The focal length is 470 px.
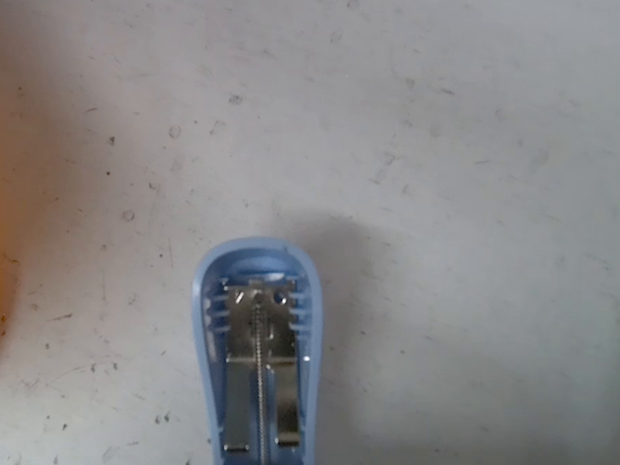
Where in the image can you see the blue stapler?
(261, 342)

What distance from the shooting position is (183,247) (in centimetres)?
13.5

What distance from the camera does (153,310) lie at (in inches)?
5.09

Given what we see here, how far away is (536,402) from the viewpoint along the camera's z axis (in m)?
0.13

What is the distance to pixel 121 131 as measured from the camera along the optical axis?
0.15 m

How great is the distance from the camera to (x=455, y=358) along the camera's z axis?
5.15 inches

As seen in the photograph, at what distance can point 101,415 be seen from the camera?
11.9cm

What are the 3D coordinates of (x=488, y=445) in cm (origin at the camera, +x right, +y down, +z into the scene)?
(4.6, 5.3, 12.4)

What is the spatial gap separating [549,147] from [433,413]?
0.271 ft

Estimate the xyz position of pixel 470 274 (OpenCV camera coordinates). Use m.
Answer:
(0.044, 0.012, 0.138)

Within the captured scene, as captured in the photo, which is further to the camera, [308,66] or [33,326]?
[308,66]

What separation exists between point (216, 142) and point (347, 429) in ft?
0.29

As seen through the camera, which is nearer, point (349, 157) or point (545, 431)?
point (545, 431)

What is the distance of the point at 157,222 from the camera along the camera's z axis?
0.14 meters

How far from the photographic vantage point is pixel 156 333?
127 mm

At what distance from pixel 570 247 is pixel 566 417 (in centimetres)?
4.4

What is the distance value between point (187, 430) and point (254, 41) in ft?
0.38
